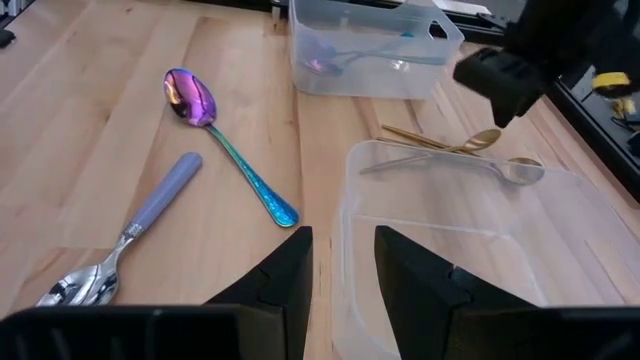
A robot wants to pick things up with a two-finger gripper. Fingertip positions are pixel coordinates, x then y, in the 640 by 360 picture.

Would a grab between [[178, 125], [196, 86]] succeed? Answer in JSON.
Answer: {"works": true}

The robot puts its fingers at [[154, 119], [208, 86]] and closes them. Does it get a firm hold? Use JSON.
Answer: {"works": true}

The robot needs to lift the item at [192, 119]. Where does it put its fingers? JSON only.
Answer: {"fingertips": [[160, 120], [211, 88]]}

